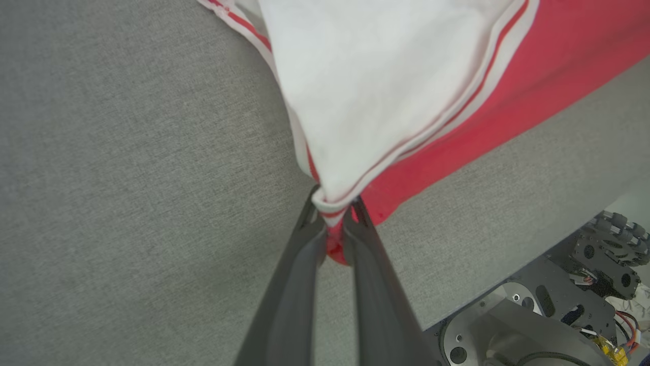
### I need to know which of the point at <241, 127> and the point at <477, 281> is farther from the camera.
The point at <477, 281>.

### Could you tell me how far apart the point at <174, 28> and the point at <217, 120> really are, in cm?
6 cm.

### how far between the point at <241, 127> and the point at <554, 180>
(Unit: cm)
23 cm.

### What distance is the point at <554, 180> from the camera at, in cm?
18 cm.

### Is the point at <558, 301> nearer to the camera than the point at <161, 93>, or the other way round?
The point at <161, 93>.

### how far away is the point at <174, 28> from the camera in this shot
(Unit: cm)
14 cm.

